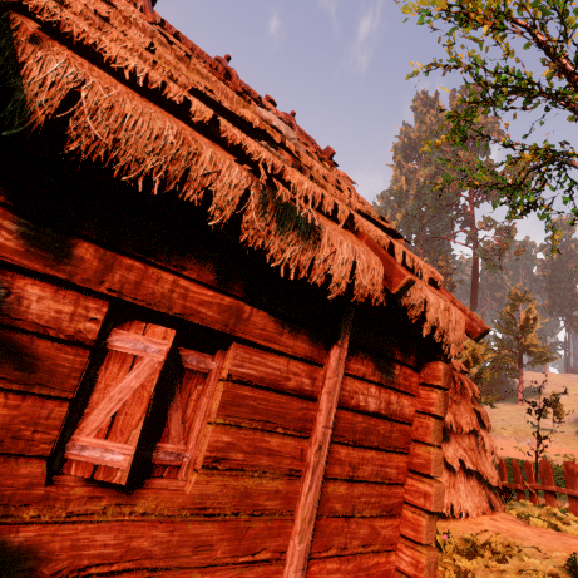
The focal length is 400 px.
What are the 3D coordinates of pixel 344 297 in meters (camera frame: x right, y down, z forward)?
(0.65, 0.08, 4.64)

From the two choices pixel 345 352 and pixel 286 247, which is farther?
pixel 345 352

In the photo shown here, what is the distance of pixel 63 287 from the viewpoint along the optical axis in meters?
2.89

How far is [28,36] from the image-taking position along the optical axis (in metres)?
2.38

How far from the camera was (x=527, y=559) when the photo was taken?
5.46 meters

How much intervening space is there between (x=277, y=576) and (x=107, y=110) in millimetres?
4262

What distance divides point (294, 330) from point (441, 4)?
7.74 meters

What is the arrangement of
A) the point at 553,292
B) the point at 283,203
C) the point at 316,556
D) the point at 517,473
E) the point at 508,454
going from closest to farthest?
1. the point at 283,203
2. the point at 316,556
3. the point at 517,473
4. the point at 508,454
5. the point at 553,292

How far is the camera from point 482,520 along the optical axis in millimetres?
6667

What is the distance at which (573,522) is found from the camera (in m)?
9.03

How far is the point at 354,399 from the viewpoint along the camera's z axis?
15.7 feet

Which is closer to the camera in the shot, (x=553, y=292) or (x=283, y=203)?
(x=283, y=203)

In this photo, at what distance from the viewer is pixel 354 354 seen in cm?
483

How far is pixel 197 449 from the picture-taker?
11.8ft

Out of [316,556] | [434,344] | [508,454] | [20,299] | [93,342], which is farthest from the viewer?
[508,454]

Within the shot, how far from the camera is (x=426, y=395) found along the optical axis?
18.1ft

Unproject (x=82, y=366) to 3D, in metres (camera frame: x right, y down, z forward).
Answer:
(-1.45, 0.53, 2.95)

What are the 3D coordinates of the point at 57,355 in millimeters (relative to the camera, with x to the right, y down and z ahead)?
(-1575, 436, 2851)

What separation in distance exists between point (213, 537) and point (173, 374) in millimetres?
1404

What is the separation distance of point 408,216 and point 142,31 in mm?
75753

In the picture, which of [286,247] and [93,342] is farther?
[286,247]

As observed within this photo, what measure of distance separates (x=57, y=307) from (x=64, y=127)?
51.0 inches

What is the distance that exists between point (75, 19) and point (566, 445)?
42.4 m
